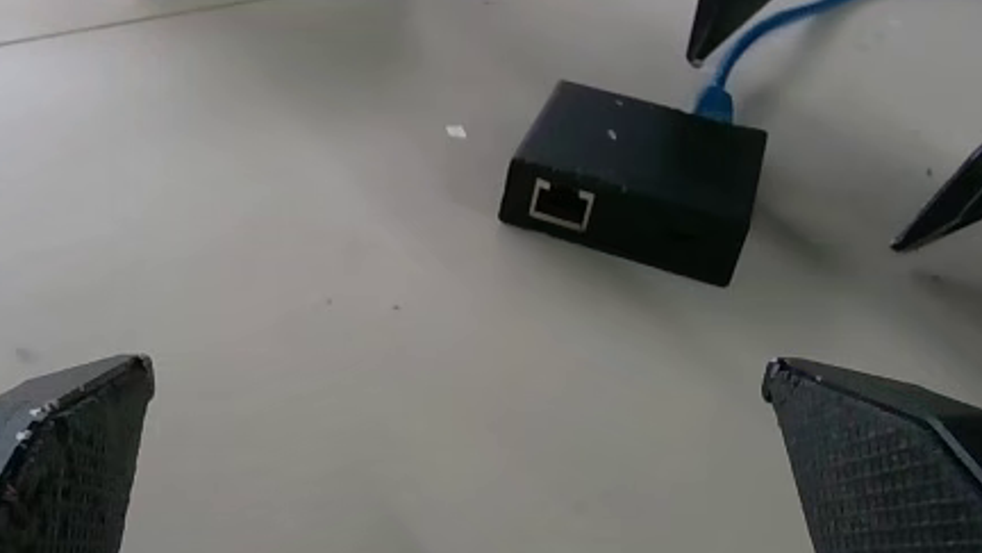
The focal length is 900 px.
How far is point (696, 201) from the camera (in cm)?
20.5
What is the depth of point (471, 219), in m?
0.221
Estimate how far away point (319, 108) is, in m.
0.253
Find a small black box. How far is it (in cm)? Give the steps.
Pixel: (614, 174)
Edges: (520, 145), (752, 211)
Apparent size = √((752 − 520)² + (211 − 145)²) = 241 px
Real size ≈ 5.5 cm
Distance from the camera = focal length × real size / apparent size = 900 × 5.5 / 241 = 20.5 cm
